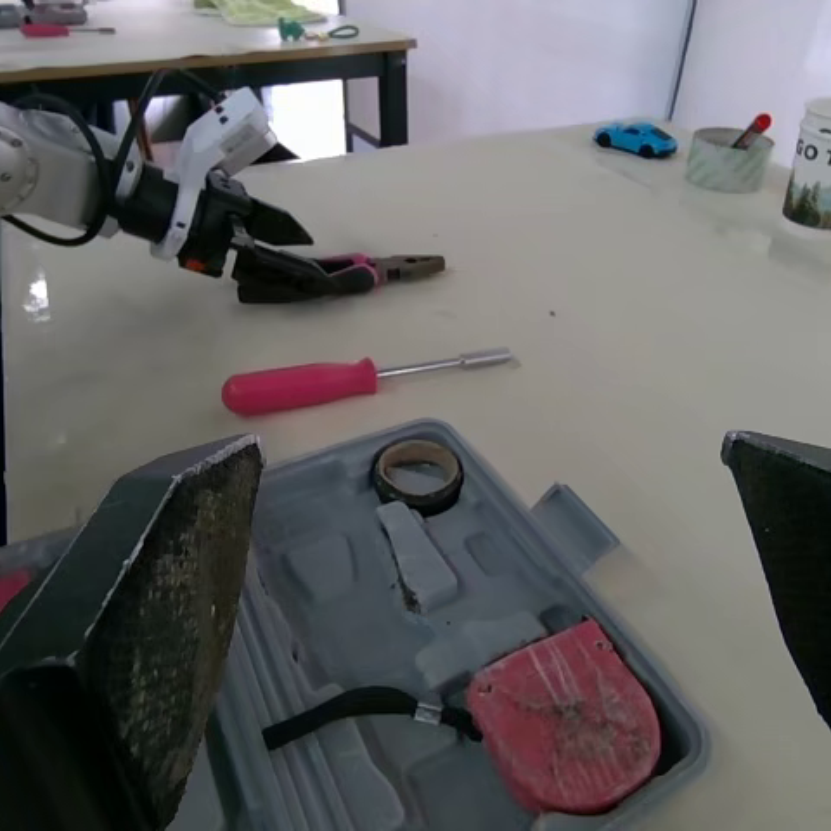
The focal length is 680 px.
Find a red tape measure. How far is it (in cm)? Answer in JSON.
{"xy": [563, 712], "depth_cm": 22.4}
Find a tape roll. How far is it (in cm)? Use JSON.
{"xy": [418, 473], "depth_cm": 32.6}
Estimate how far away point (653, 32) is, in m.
0.910
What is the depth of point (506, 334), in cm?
45.2
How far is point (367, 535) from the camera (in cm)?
29.6
